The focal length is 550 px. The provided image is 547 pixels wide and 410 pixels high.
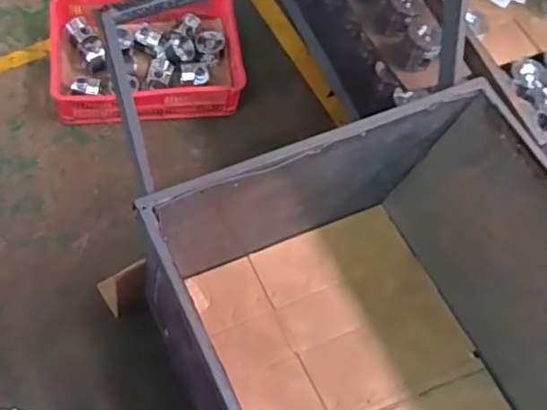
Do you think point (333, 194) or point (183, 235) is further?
point (333, 194)

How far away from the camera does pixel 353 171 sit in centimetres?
127.9

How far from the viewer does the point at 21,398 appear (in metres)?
1.28

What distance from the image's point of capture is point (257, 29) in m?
2.05

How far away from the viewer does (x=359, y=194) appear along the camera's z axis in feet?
4.75

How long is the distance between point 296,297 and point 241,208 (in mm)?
322

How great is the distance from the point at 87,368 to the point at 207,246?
0.46 m

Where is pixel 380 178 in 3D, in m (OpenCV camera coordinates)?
(0.236, -0.059, 1.396)

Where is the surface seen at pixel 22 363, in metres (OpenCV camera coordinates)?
(-0.655, 0.415, 1.317)

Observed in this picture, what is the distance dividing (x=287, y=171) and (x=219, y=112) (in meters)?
0.80

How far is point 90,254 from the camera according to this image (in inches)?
62.24

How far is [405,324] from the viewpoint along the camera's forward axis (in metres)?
1.42

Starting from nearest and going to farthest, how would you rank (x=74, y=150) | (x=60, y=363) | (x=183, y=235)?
(x=183, y=235), (x=60, y=363), (x=74, y=150)

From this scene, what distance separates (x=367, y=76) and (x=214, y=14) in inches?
25.66

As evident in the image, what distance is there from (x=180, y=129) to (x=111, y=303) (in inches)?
26.11

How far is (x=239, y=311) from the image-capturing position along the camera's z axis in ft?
4.38

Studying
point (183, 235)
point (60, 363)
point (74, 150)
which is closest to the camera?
point (183, 235)

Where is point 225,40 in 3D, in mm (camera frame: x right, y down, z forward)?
(-174, -546, 1882)

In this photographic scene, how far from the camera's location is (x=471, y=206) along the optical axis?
1316mm

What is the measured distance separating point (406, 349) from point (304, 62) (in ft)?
3.46

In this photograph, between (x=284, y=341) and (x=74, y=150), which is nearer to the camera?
(x=284, y=341)

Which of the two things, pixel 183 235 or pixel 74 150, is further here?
pixel 74 150

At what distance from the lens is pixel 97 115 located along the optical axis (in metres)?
1.74
